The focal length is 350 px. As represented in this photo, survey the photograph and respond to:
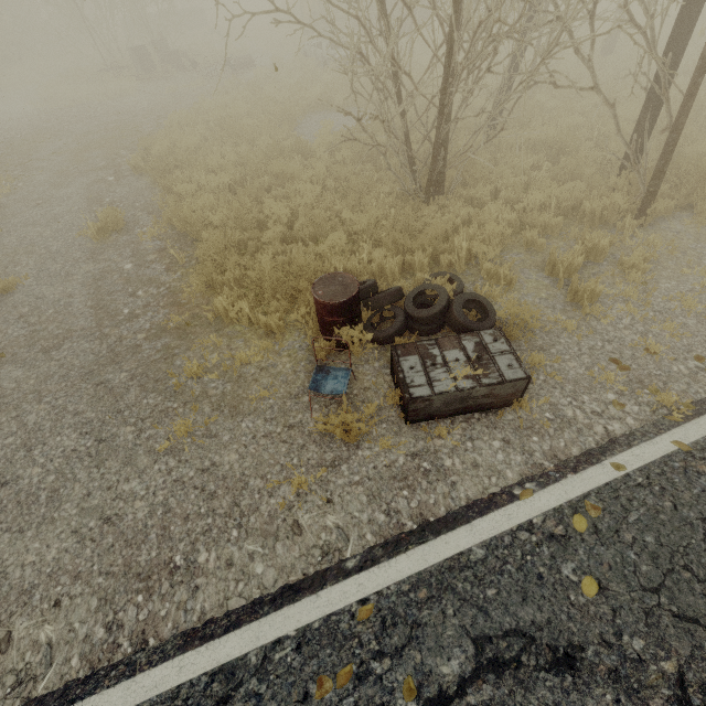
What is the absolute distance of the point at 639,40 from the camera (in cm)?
1273

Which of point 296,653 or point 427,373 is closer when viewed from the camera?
point 296,653

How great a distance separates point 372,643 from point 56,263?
864 cm

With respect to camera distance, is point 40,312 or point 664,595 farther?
point 40,312

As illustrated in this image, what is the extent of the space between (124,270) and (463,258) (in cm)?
628

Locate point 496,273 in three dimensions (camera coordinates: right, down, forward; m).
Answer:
(2.16, -1.20, 5.29)

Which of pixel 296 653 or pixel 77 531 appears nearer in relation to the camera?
pixel 296 653

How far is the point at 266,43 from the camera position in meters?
22.5

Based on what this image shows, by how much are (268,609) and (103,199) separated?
10.3 meters

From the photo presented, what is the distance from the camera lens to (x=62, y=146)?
479 inches

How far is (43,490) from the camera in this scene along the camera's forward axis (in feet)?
12.4

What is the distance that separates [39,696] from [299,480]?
7.89ft

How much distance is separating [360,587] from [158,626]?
5.54 feet

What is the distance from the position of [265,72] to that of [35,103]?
10.9 metres

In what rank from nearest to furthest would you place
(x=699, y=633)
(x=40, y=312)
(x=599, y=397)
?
(x=699, y=633)
(x=599, y=397)
(x=40, y=312)

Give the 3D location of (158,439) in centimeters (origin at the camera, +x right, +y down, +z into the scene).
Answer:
(-225, 100, 408)

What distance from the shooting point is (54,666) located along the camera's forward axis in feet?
9.09

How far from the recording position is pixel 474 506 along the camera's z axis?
3250mm

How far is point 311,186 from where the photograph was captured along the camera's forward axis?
7254 millimetres

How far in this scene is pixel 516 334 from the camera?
469 centimetres

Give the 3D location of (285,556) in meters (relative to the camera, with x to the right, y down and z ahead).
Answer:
(-0.61, 1.82, 3.16)

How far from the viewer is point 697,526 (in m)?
2.91

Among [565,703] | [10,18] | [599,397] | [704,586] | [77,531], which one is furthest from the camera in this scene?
[10,18]
